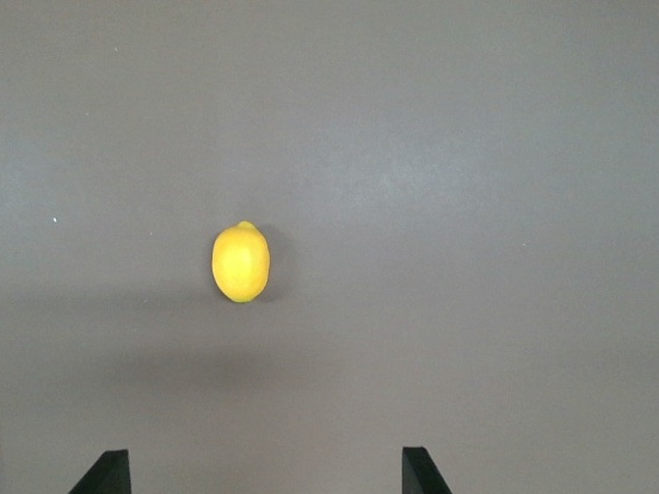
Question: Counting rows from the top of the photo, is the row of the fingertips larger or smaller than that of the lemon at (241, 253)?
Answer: The row number is larger for the fingertips.

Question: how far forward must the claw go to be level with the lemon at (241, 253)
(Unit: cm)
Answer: 35.1 centimeters forward.

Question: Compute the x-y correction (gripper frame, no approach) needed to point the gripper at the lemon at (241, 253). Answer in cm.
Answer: Shift 4.6 centimeters left and 5.7 centimeters up.

